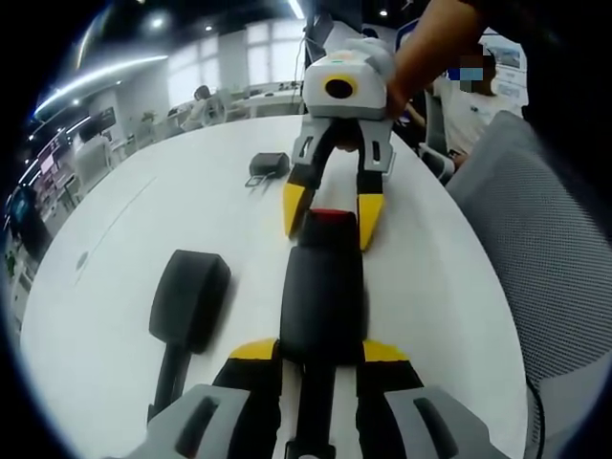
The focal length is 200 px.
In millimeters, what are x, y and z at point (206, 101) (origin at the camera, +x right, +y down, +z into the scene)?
(-1824, -2422, 2384)

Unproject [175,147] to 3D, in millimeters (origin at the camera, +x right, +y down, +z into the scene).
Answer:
(-444, -315, 476)

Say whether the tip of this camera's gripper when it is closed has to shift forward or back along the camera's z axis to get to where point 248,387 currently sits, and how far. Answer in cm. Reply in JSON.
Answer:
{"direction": "back", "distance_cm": 5.4}

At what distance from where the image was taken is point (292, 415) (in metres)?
0.089

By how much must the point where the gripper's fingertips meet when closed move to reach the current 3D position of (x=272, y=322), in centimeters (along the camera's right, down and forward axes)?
(-3.4, -0.4, 2.0)

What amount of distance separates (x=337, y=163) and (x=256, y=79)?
5.056 m

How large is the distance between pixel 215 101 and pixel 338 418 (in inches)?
152.34

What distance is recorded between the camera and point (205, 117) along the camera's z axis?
254.4 centimetres

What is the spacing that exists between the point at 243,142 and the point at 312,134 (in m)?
0.310

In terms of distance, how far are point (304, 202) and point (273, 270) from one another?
0.071 metres

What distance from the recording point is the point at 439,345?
11.8 cm

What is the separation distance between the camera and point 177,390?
8.9cm

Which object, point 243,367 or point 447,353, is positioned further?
point 447,353

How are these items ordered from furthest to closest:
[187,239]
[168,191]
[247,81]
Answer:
[247,81], [168,191], [187,239]

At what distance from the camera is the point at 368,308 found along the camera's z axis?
143 mm

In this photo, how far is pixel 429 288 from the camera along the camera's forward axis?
0.153 metres

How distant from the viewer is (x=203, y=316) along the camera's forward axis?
0.388ft

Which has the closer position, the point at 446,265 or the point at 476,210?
the point at 446,265

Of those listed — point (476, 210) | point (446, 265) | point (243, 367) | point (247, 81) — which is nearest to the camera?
point (243, 367)

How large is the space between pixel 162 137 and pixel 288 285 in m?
4.555

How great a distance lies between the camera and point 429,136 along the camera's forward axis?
2.548ft

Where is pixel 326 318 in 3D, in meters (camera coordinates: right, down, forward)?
(0.006, 0.041, 0.111)

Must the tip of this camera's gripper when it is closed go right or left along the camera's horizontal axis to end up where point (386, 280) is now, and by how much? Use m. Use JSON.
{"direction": "right", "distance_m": 0.056}

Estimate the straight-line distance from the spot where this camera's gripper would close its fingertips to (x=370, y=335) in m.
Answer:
0.038

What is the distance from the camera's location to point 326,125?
0.604 ft

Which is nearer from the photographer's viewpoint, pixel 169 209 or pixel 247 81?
pixel 169 209

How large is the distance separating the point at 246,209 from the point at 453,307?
9.30 inches
